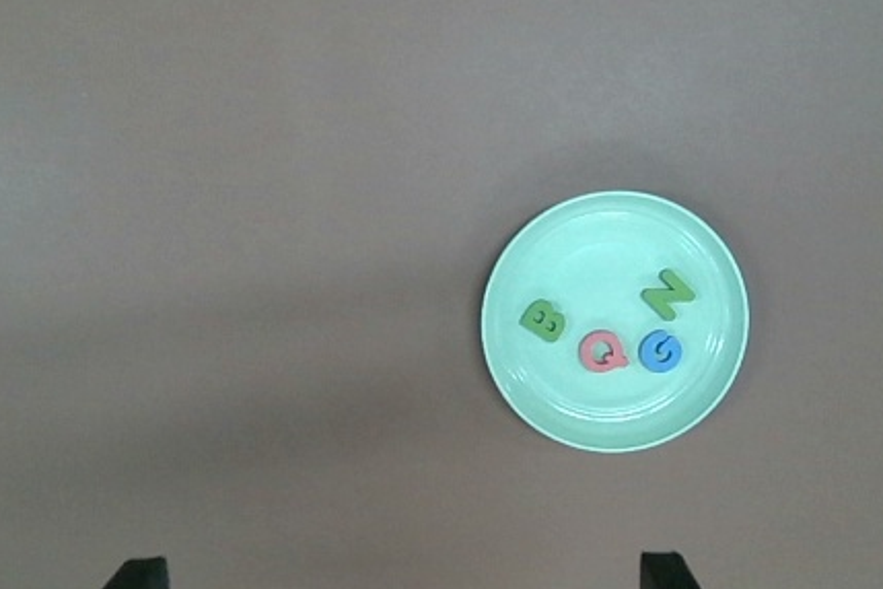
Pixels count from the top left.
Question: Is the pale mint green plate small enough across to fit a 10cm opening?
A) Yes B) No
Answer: B

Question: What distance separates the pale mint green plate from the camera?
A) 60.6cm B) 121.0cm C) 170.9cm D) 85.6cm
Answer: A

